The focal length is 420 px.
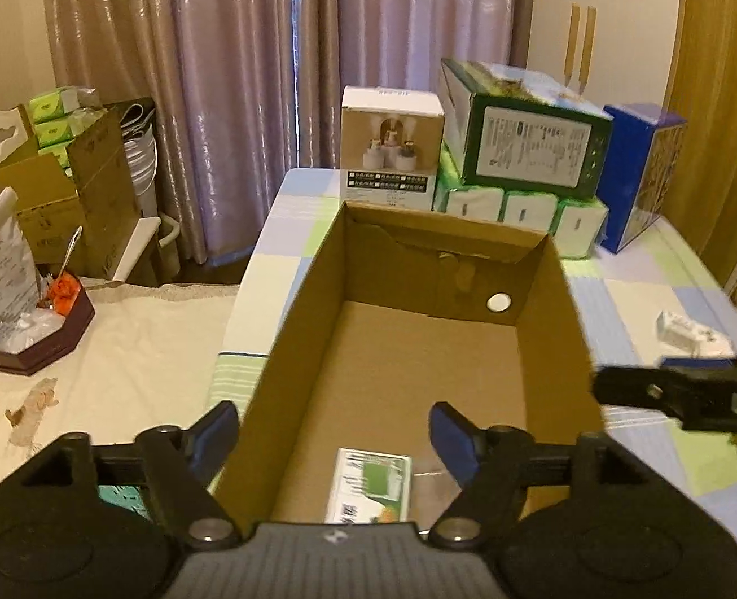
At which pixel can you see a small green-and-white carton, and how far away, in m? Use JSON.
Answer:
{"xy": [369, 485], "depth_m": 0.287}

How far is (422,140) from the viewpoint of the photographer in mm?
523

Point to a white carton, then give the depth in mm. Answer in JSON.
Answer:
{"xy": [392, 146], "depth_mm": 529}

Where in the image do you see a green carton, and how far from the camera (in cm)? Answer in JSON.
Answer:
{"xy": [533, 140], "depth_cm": 48.7}

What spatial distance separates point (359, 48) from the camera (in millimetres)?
1288

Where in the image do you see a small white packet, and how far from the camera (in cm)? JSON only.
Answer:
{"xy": [685, 335], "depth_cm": 44.4}

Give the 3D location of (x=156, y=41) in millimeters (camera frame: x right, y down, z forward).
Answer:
(-735, -932, 1155)

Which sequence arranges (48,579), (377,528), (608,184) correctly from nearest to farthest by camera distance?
(48,579) < (377,528) < (608,184)

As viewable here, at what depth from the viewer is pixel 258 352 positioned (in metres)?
0.427

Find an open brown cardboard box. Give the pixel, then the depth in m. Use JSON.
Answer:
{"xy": [290, 344], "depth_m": 0.291}

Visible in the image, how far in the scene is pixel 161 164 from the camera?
144.6 cm

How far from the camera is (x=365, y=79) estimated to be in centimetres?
136.1

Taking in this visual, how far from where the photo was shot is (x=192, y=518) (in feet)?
0.195

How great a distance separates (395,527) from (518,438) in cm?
4.7

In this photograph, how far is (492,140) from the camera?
0.491m

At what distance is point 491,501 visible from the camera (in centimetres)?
6.9

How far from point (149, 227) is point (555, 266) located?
1275 millimetres

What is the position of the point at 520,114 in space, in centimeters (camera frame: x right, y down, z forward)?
(19.3, -22.9, 46.5)

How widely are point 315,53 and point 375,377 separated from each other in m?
1.282

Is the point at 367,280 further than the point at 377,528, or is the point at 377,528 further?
the point at 367,280

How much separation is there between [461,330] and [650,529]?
1.372ft

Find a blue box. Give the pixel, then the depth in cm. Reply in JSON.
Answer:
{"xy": [640, 174], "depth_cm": 52.2}

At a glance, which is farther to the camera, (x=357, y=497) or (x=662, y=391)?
(x=357, y=497)
